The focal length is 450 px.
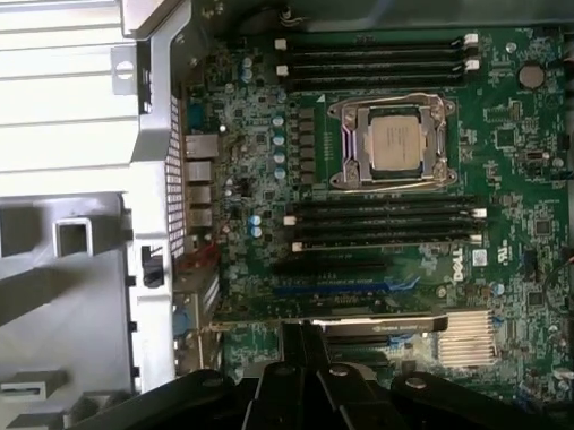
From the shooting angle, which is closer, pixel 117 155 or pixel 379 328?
pixel 379 328

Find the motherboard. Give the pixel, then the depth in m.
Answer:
(519, 152), 0.364 m

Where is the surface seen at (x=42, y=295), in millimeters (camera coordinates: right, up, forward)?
(-199, -66, 354)

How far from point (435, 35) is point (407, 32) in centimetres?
2.3

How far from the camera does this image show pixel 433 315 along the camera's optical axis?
0.981 ft

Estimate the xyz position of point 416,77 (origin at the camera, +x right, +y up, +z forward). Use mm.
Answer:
(103, 110, 357)

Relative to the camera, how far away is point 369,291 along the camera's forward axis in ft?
1.147

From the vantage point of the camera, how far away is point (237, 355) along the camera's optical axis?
0.364 meters

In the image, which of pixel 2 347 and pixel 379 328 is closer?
pixel 379 328

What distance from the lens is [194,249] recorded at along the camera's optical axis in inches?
13.07

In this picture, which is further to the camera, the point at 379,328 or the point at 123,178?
the point at 123,178

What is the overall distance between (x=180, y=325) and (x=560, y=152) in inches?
12.78

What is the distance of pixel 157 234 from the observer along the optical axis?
206mm

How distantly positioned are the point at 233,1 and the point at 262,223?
0.165 meters

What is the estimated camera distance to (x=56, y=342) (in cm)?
37.0

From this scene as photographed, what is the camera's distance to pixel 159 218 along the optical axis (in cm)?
20.6

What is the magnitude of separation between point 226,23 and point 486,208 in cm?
24.1

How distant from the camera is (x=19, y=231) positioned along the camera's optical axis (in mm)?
349

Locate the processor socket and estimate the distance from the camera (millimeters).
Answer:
(396,140), 353 millimeters
